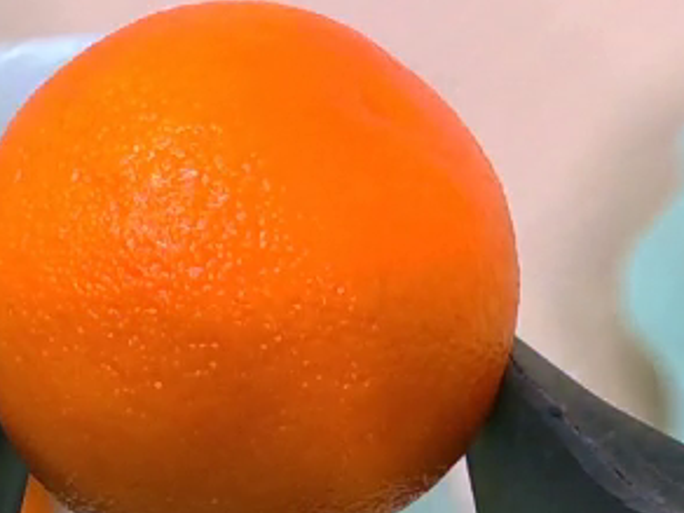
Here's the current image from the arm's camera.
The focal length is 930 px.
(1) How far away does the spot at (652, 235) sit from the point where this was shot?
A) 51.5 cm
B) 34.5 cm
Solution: B
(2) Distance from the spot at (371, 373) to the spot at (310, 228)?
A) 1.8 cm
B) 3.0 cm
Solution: A
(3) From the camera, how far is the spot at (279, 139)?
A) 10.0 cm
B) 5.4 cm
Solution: A
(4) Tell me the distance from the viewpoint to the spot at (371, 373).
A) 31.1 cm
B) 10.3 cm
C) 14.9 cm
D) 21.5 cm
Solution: B
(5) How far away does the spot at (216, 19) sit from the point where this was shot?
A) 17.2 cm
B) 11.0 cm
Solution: B
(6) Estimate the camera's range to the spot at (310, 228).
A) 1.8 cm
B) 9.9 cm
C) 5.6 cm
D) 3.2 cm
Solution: B
